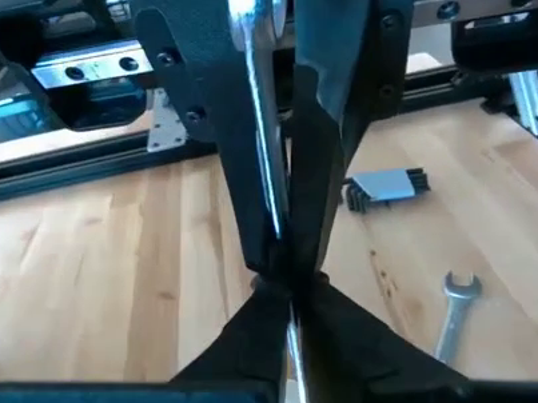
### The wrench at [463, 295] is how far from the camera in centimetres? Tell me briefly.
33.5 centimeters from the camera.

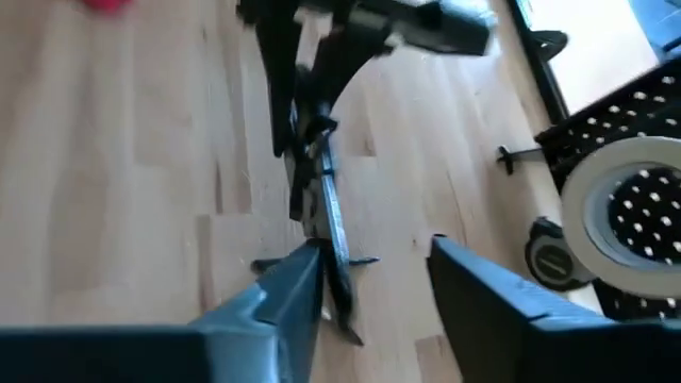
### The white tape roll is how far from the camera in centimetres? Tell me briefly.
25.3 centimeters from the camera.

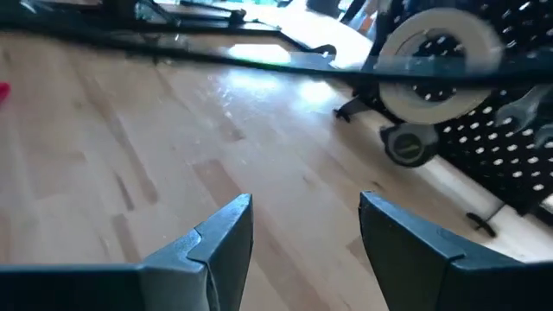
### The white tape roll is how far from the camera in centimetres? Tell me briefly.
27.5 centimeters from the camera.

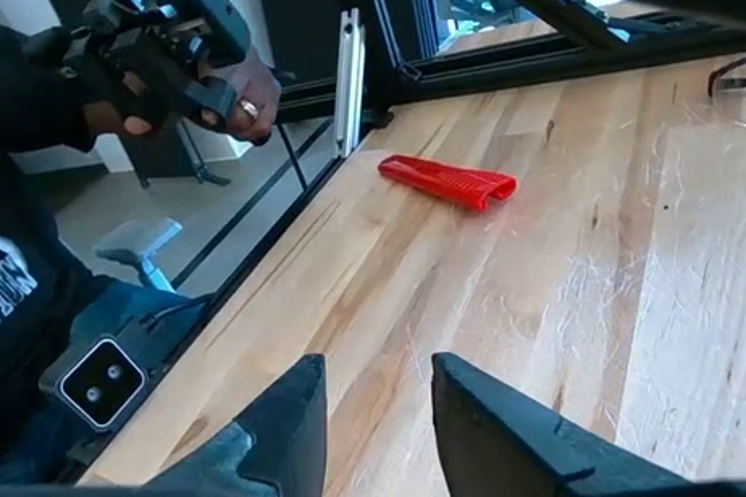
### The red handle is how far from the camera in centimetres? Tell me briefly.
37.6 centimeters from the camera.

